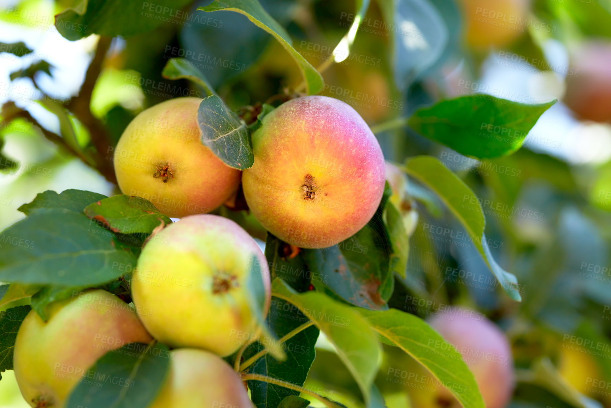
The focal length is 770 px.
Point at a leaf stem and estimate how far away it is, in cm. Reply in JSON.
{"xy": [280, 341], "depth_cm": 32.7}
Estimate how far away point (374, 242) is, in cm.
36.0
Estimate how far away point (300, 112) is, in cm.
32.1
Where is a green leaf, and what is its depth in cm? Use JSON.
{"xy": [478, 124], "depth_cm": 37.8}
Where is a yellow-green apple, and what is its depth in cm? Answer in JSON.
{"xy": [314, 173], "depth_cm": 31.7}
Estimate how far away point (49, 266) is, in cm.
27.1
